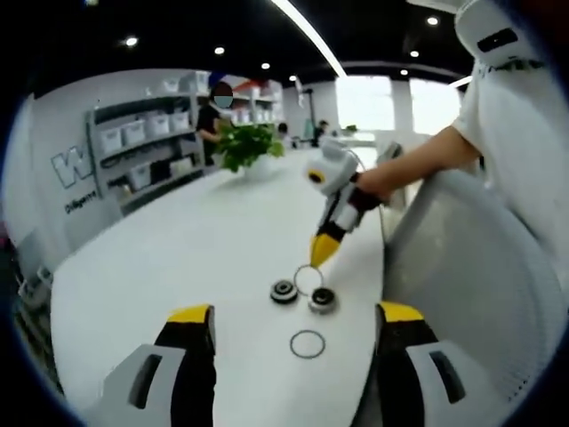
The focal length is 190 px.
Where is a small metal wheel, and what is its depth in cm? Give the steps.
Pixel: (283, 291)
Endpoints: (270, 292), (297, 292)
Size in pixels = 297 - 270 = 27 px
Physical size: about 4.0 cm
Distance from the camera = focal length * physical size / size in pixels = 190 * 4.0 / 27 = 28.1 cm
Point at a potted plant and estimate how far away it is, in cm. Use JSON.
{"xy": [245, 147], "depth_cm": 81.9}
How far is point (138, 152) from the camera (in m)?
1.81
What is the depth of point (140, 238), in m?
0.52
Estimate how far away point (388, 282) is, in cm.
30.4
